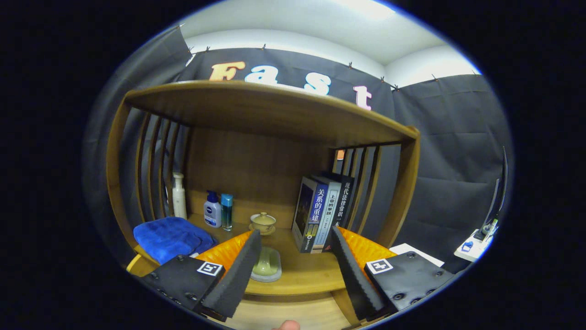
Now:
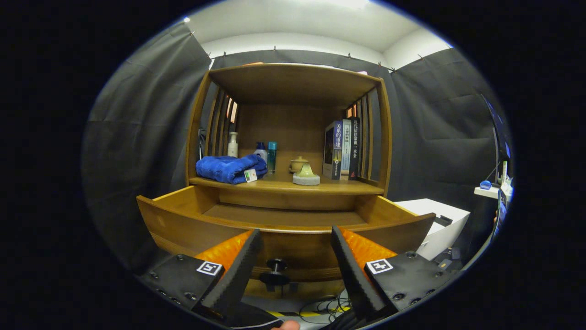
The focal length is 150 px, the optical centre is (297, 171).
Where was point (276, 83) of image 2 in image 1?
[228, 112]
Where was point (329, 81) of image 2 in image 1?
[323, 120]
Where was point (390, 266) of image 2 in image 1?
on the gripper
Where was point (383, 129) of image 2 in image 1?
[390, 223]
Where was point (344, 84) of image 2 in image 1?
[350, 127]
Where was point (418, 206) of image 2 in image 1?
hidden
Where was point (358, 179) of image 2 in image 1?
[333, 255]
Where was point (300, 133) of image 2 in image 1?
[267, 178]
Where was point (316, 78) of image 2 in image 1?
[298, 112]
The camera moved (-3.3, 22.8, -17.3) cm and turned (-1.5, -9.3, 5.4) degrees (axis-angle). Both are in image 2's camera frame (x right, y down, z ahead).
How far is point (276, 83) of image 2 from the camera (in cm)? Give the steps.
Same point in image 1: (228, 112)
Lens distortion: too large to triangulate
Estimated depth ≈ 44.7 cm
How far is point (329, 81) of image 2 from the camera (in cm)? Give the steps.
Same point in image 1: (323, 120)
Lens distortion: too large to triangulate
Estimated depth ≈ 40.9 cm
